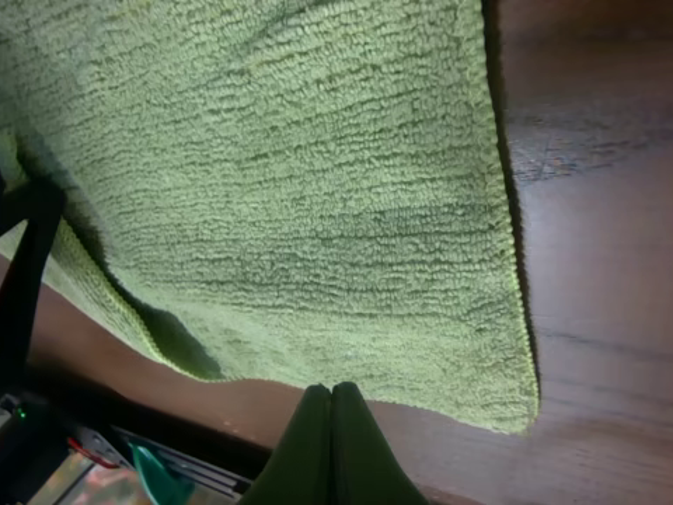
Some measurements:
How far is the surface at 51,331 from me, looking through this camera? Roughly is fine.
about 322mm

Can you tell how far the surface at 614,349 is from the camera? Roughly is fine.
about 121mm

Range to the surface at 604,267? Roughly is fine.
about 106mm

Between the surface at 51,331 and the surface at 59,105, how far is it? Roughly is fine.
about 234mm

At what distance from the camera does the surface at 173,31 appear? Roughly is fine.
about 110mm

How far from the surface at 173,31 is the surface at 91,51? Roughly is fine.
about 33mm

